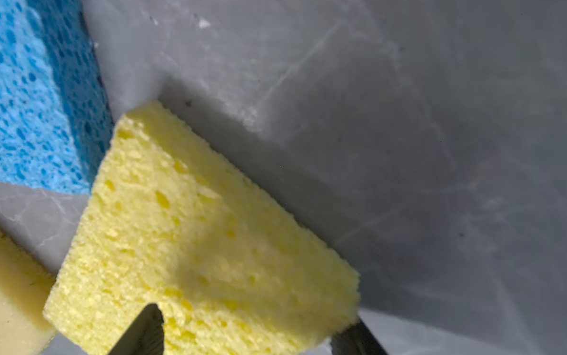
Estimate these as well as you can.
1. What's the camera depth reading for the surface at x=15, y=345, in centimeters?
14.9
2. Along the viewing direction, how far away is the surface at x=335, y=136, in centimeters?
8.2
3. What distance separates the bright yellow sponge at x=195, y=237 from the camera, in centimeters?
8.8
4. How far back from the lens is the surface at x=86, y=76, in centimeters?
8.3
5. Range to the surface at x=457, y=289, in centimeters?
9.6
